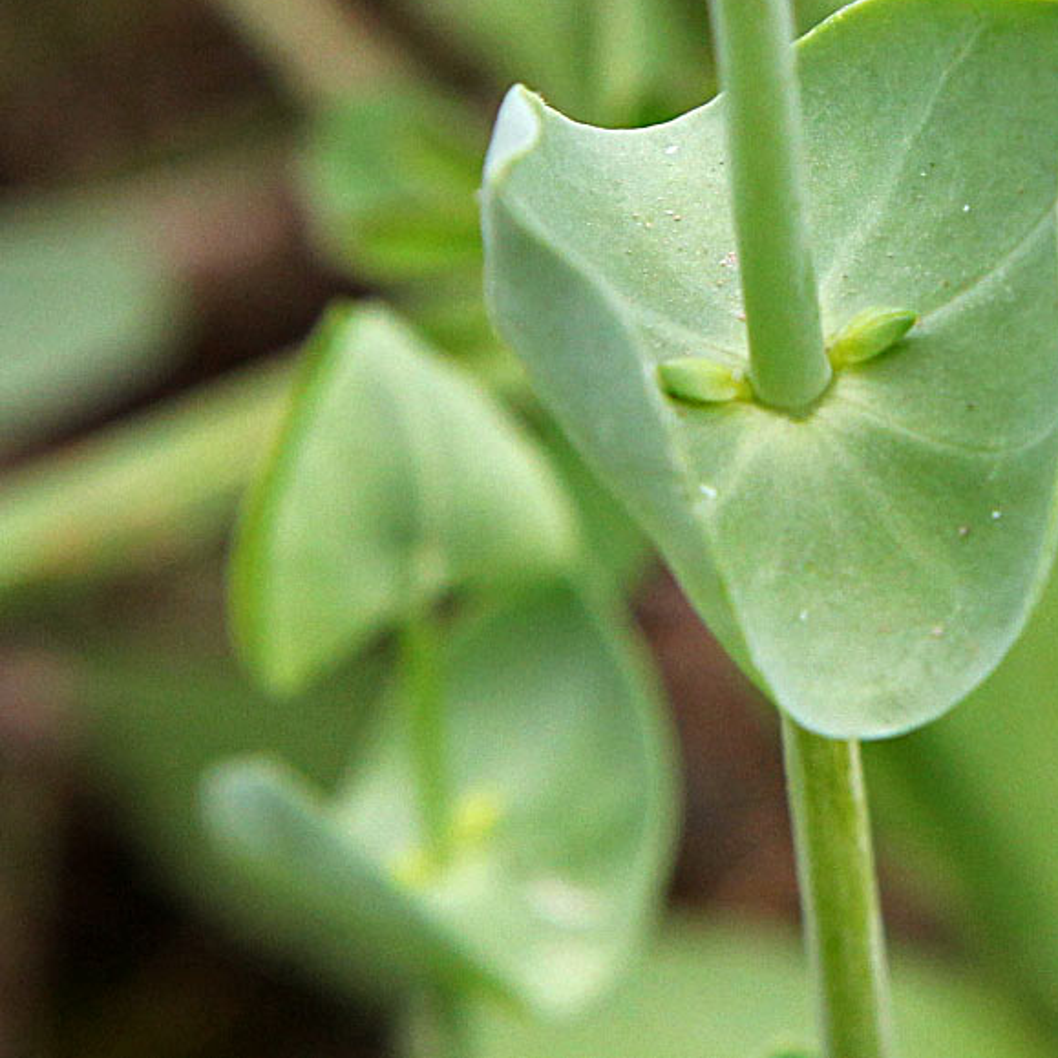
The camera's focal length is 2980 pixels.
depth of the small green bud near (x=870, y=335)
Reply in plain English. About 9.5 cm from the camera.
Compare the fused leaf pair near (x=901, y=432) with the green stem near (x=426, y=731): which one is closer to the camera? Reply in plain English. The fused leaf pair is closest.
